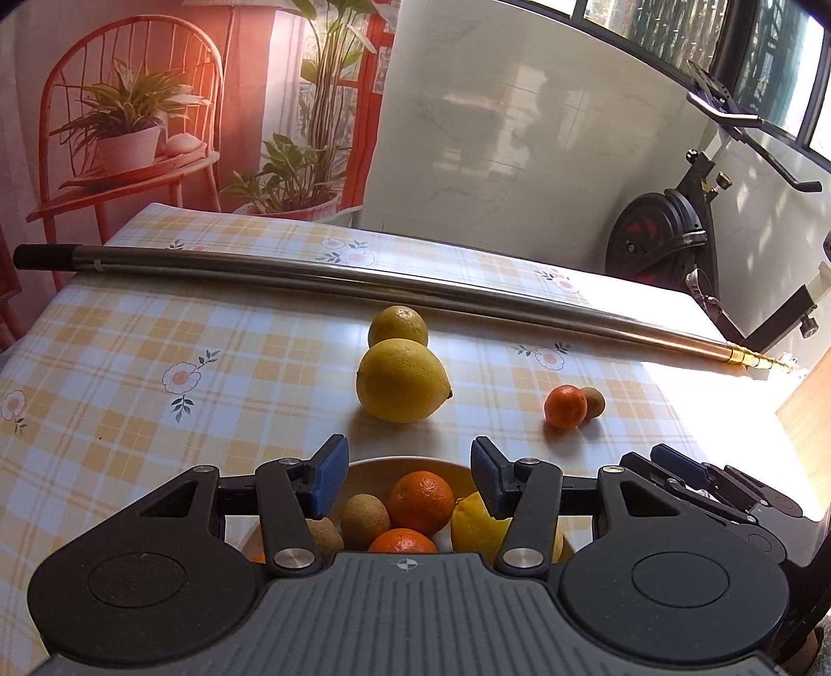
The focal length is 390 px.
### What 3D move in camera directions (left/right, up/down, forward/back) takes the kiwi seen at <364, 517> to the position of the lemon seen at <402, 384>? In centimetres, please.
right by 1.9, up by 6.6, forward by 5.2

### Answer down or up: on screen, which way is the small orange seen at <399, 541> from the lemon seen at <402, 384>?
down

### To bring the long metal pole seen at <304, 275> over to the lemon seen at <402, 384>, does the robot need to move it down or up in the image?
down

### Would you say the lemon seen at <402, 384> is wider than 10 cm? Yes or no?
No.

